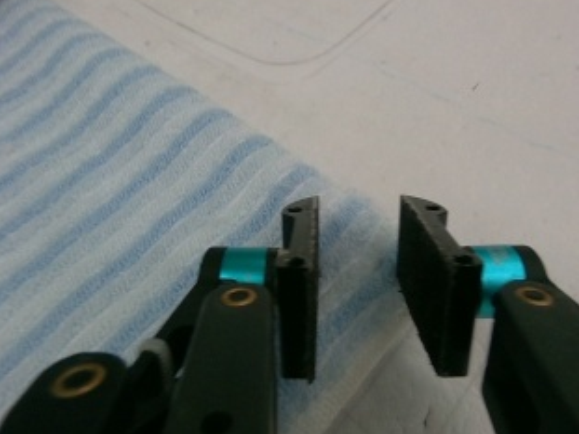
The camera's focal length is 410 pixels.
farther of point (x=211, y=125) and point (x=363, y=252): point (x=211, y=125)
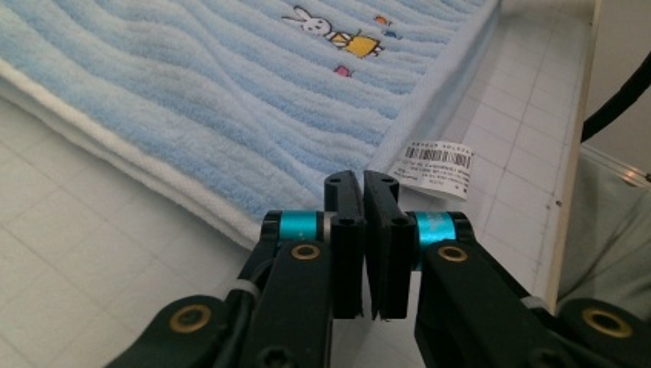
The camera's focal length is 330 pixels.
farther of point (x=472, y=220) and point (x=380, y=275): point (x=472, y=220)
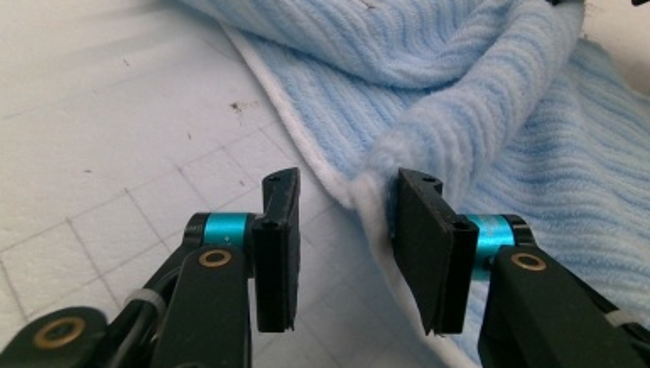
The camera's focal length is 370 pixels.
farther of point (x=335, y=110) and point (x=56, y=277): point (x=335, y=110)
